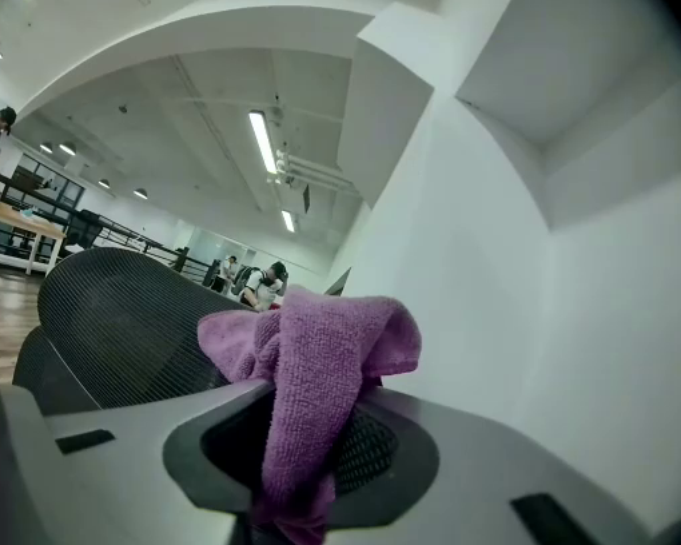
how far away is the point at (191, 311) from the camera in this shot
Options: 7 inches | 4 inches
Answer: 7 inches
Distance of the point at (322, 428) from the lens (inches)? A rough figure will do.
Answer: 3 inches
What depth does the camera see the point at (126, 194) at?
Options: 128 inches | 610 inches | 279 inches
Answer: 128 inches
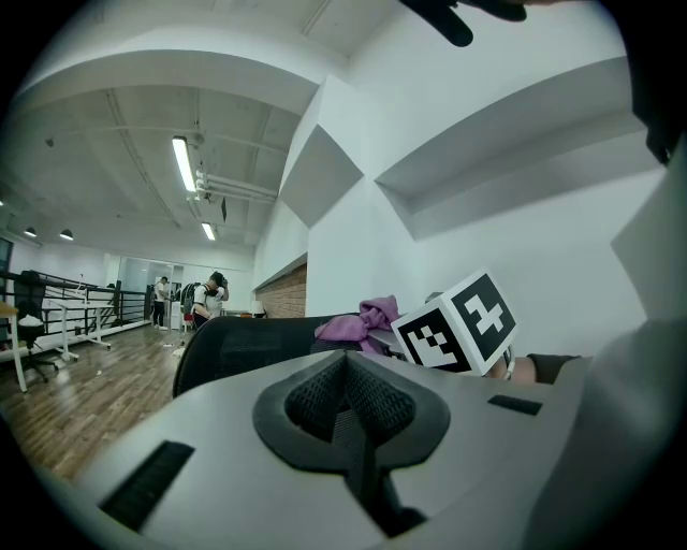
how far away is the point at (309, 326) from the camera in this shot
Options: 12 inches | 25 inches
Answer: 12 inches
Distance of the point at (448, 147) from the lens?
Options: 21 inches | 11 inches
Answer: 11 inches
What depth does the camera see the point at (311, 230) at?
Options: 131 inches | 29 inches | 278 inches | 61 inches
Answer: 29 inches
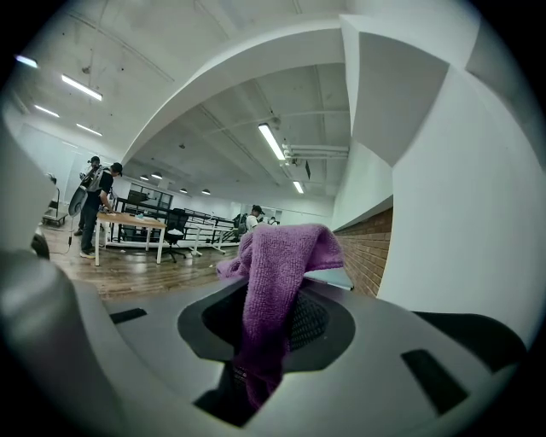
how far away is the point at (332, 106) from the camera in this shot
Options: 15 inches | 31 inches | 61 inches
Answer: 61 inches
Distance of the point at (217, 131) from the lens?
Options: 41 inches | 111 inches | 25 inches | 67 inches
Answer: 111 inches
What depth does the camera see the point at (349, 183) at?
Options: 72 inches | 42 inches | 24 inches | 14 inches
Answer: 72 inches
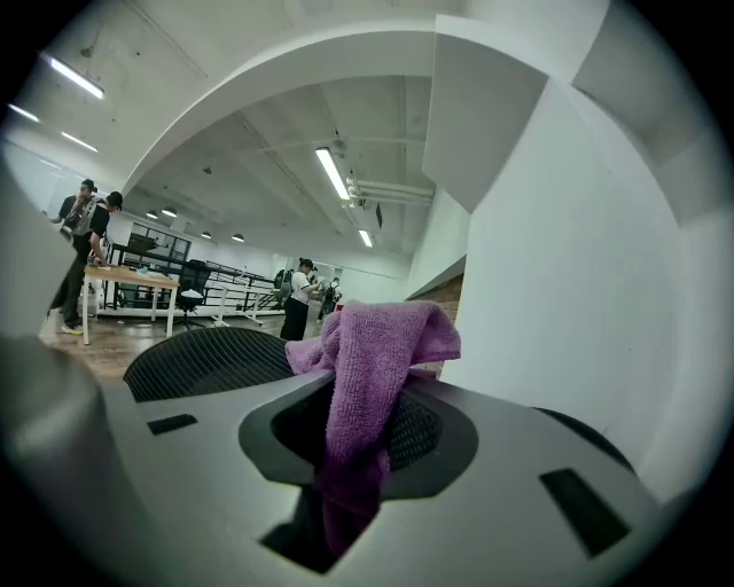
how far away is the point at (512, 274) from the camera in this shot
Options: 9 inches | 13 inches | 18 inches
Answer: 9 inches
Distance of the point at (498, 211) from the lens?
Options: 5 inches | 24 inches | 11 inches
Answer: 11 inches
What depth does the camera see the point at (361, 331) at (inches)? A rough figure will do.
Answer: 3 inches
